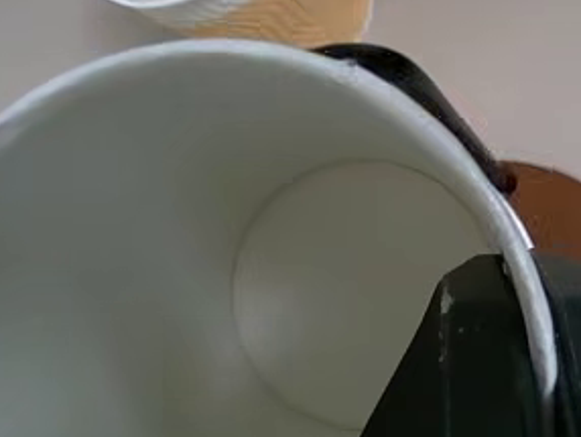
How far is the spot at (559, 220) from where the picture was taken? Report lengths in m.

0.237 m

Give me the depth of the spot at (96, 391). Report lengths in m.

0.120 m

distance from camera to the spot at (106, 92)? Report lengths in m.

0.082 m

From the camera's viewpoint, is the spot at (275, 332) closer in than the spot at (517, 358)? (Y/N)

N

